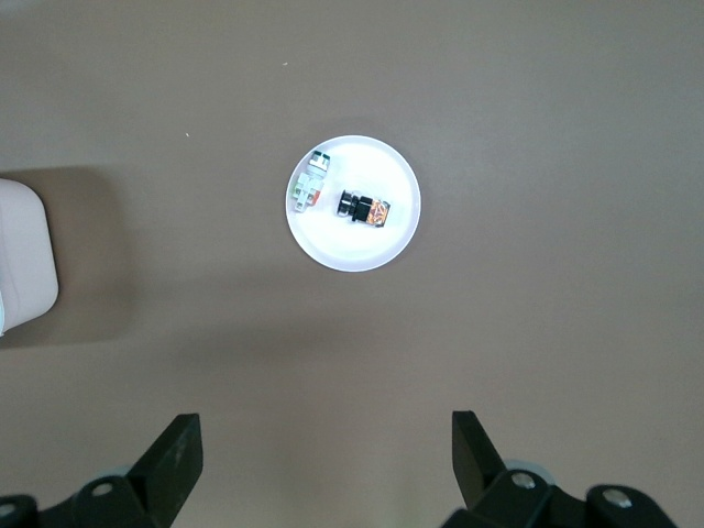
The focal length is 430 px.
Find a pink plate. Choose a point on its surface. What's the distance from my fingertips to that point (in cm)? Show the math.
Where the fingertips would meet: pixel (326, 420), depth ~ 16.4 cm
Pink plate: pixel (354, 250), depth ~ 60.4 cm
Forward = object depth - fingertip depth = 60.4 - 16.4 = 44.0 cm
Right of the fingertips ~ 1.1 cm
Down from the fingertips ~ -8.2 cm
Distance = sqrt(forward**2 + right**2 + down**2) = sqrt(44.0**2 + 1.1**2 + (-8.2)**2) = 44.8 cm
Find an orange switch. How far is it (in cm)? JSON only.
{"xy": [363, 208], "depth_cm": 56.9}
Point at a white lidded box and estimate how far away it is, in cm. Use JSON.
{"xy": [25, 260], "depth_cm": 55.2}
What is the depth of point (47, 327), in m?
0.63
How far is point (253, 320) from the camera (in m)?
0.62
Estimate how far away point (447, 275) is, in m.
0.60
